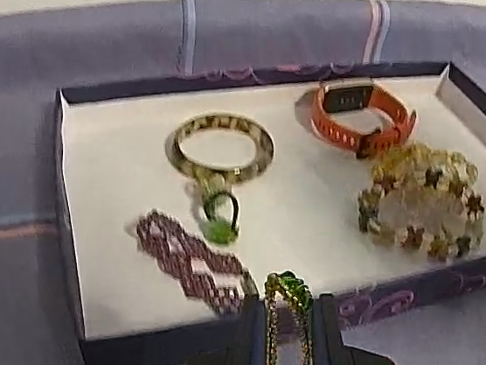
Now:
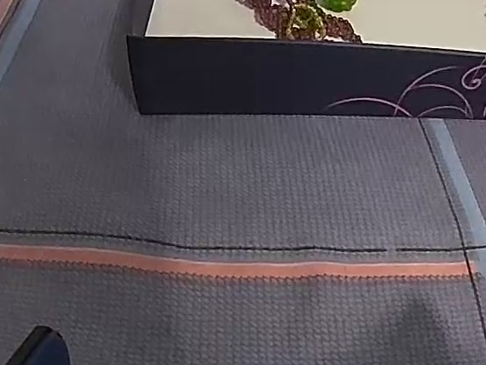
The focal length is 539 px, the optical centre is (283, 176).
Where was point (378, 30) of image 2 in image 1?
[259, 258]
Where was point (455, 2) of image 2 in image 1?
[318, 197]
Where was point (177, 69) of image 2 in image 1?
[121, 351]
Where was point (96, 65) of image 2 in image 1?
[41, 336]
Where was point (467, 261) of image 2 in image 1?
out of view
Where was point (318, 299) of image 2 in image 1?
out of view
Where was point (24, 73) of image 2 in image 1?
out of view
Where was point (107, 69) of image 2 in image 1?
[52, 339]
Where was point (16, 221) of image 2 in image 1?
out of view
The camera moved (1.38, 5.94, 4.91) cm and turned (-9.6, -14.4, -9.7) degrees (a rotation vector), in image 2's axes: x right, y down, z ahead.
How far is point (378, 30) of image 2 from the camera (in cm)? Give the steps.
Match in image 1: (259, 258)
Lens distortion: too large to triangulate
Estimated depth: about 21.9 cm
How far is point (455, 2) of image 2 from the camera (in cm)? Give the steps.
Match in image 1: (318, 197)
Lens distortion: too large to triangulate
Estimated depth: about 24.1 cm
